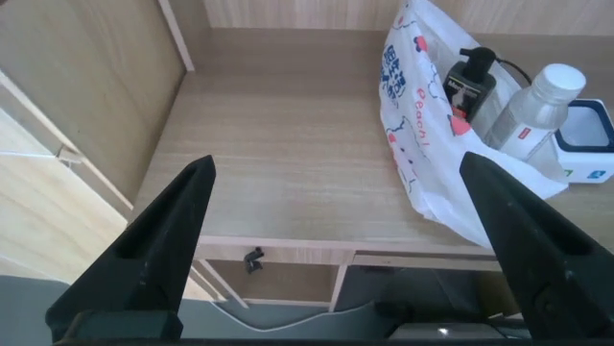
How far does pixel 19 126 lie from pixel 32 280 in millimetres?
1160

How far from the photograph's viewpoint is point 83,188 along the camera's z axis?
401 millimetres

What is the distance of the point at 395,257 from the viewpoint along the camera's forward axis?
498 mm

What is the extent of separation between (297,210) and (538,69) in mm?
541

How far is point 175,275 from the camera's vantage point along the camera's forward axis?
94mm

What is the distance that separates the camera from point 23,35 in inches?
11.39

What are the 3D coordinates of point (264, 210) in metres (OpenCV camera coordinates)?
(-0.055, 0.042, 0.427)

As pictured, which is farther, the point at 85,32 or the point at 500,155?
the point at 85,32

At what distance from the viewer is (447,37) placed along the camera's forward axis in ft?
1.640

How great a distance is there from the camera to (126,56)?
428 millimetres

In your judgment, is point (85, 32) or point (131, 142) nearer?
point (85, 32)

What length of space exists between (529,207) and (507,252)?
1.6 cm

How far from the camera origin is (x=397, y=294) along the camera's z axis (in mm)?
1030

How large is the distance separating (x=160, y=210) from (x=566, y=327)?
11.3 cm

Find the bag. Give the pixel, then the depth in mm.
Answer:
(413, 125), 408 mm

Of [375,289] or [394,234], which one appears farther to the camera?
[375,289]

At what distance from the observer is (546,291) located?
8.3 cm

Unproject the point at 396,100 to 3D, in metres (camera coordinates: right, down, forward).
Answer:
(0.128, -0.110, 0.445)
